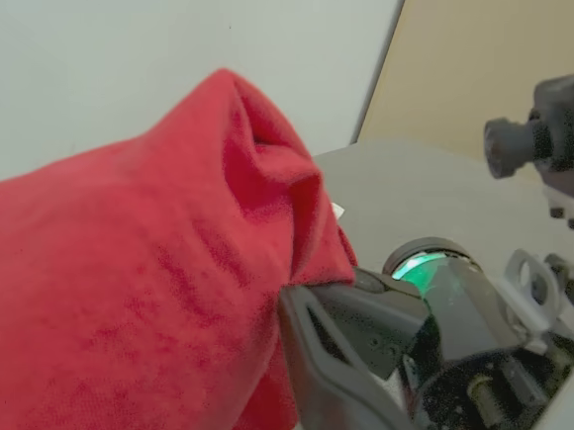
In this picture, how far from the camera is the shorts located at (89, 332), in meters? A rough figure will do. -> Close to 0.07 m.
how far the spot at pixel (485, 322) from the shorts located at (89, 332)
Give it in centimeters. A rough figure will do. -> roughly 14 cm
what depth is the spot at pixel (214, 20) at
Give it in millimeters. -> Its depth is about 957 mm.
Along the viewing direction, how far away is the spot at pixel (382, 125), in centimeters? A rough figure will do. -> The depth is 166 cm.
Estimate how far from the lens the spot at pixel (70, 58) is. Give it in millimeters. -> Looks like 690 mm.
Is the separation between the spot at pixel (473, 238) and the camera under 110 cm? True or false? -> True.
